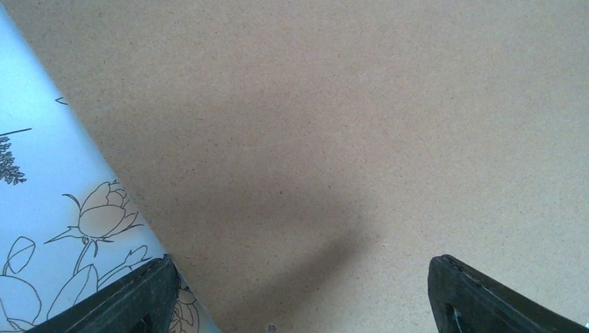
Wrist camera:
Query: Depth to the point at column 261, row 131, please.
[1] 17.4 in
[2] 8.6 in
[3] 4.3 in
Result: 3
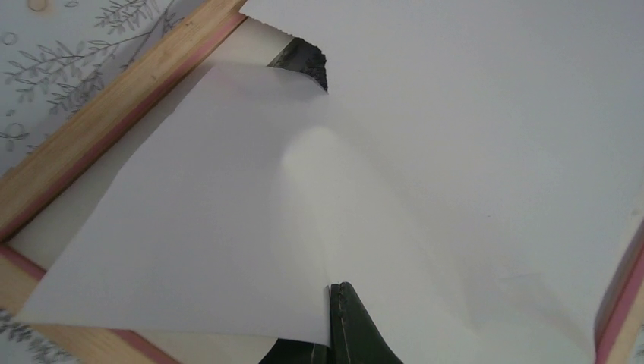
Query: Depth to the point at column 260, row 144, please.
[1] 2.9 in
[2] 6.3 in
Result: 2
